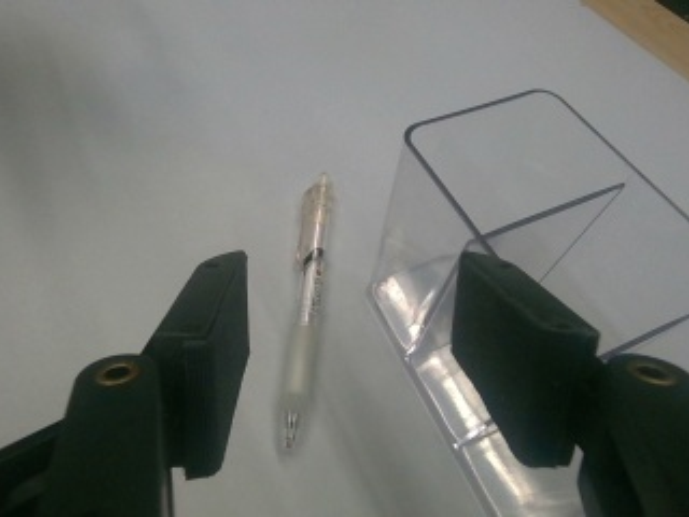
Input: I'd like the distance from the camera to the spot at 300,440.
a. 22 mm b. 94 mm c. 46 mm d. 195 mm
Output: d.
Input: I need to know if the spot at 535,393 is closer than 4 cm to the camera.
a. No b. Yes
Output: a.
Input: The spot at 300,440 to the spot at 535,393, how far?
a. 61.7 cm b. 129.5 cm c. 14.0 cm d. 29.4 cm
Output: c.
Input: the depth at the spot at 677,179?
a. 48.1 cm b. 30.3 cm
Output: b.
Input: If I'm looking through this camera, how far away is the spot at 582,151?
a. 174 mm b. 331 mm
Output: a.
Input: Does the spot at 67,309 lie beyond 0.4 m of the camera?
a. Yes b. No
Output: b.
